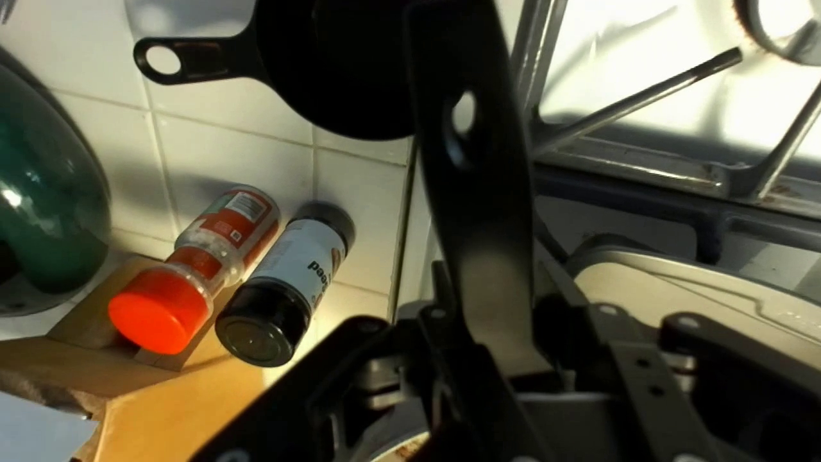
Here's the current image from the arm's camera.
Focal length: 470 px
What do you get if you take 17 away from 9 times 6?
Nine times six is 54, and taking away 17 leaves 37.
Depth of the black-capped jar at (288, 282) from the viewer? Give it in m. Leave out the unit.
0.259
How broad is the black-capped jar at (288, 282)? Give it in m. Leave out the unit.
0.040
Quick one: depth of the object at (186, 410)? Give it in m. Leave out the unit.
0.333
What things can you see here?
I can see a black pan, two spice jars, a dark green rounded object, a wooden item, white tiles, a stove grate, and a gripper with a black slotted piece in front of it.
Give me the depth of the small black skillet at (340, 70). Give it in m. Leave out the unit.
0.252
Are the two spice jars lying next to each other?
Yes, they are side by side.
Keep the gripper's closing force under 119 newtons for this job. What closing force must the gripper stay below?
119 newtons
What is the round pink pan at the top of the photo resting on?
The pan is black, not pink, and it's on white tiles.
